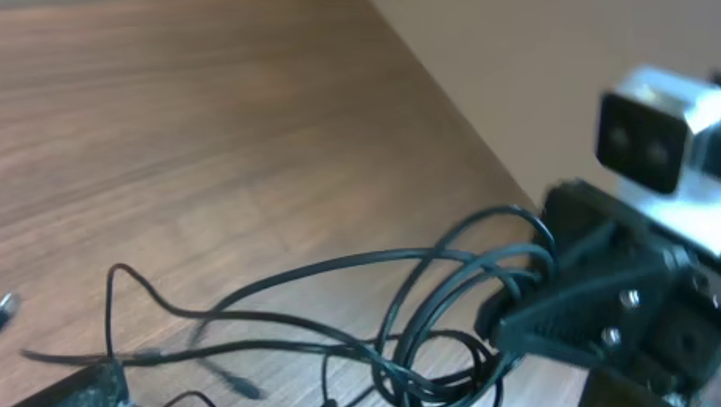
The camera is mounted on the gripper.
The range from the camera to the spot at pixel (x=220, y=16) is 69.3 centimetres.
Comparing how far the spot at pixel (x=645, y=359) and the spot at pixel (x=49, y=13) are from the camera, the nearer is the spot at pixel (x=645, y=359).
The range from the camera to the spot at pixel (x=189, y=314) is 46.9 centimetres.
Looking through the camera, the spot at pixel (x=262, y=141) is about 62.3 centimetres away.
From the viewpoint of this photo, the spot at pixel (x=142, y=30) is 60.9 centimetres away.
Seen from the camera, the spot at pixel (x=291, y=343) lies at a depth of 50.4 centimetres.
